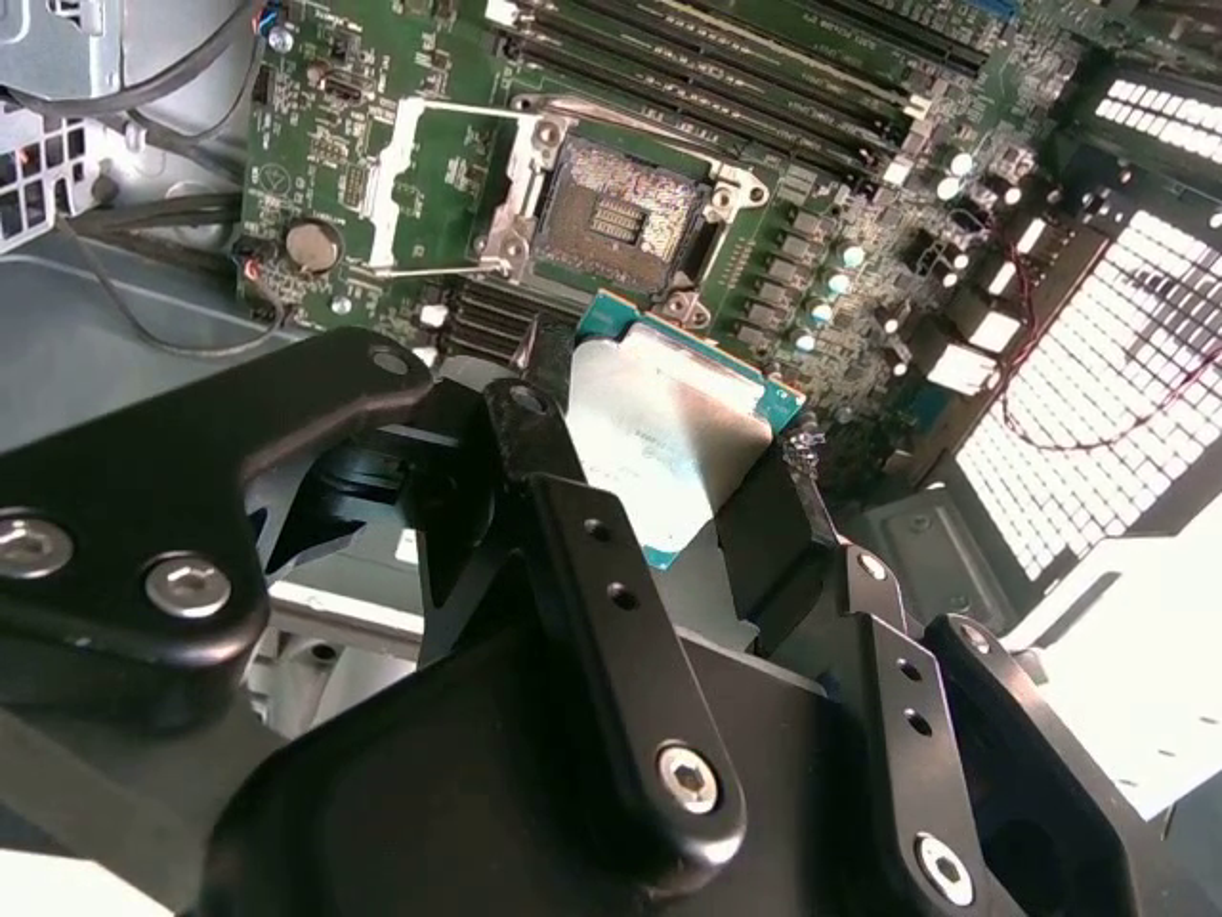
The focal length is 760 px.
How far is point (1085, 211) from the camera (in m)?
0.27
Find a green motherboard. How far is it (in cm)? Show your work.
Position in the image: (783, 172)
Edges: (245, 205), (1011, 205)
Span in pixels = 1011 − 245 = 766 px
True span ≈ 30.0 cm
Distance = focal length × true span ÷ span in pixels = 760 × 30.0 ÷ 766 = 29.8 cm
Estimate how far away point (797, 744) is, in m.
0.08
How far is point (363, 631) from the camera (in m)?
0.22
